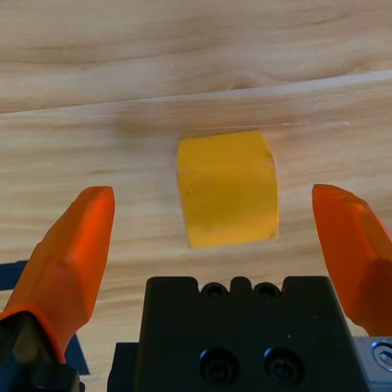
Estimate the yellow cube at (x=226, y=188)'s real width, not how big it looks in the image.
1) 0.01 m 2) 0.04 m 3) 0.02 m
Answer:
2
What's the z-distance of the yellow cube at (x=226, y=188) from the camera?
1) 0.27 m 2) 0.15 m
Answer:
2
